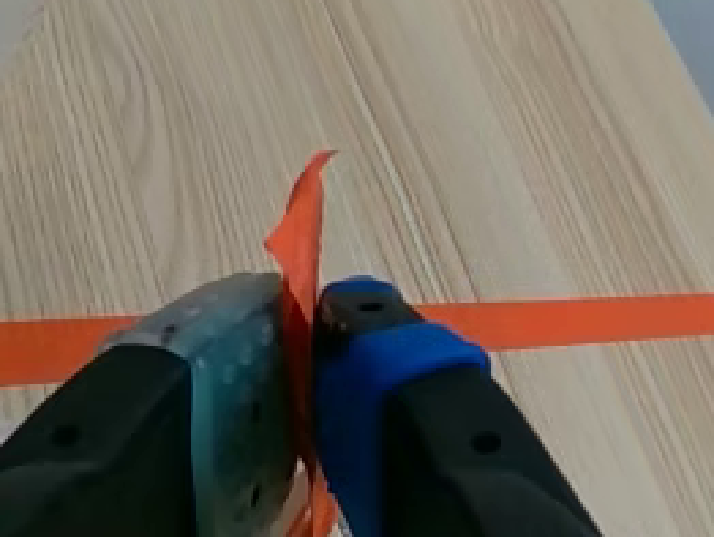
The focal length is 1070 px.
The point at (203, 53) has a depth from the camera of 39.0 centimetres.
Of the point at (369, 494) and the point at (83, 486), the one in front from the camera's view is the point at (83, 486).
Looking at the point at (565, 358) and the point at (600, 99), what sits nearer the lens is the point at (565, 358).
